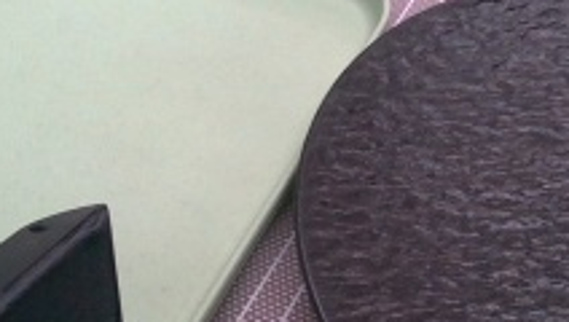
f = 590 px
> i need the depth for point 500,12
About 9.1 inches
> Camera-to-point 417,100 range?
About 8.3 inches
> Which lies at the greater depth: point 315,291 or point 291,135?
Point 291,135
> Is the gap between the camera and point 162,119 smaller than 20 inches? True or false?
True
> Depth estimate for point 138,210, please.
About 8.5 inches
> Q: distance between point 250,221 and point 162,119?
About 2.5 inches
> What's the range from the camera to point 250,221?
About 8.2 inches
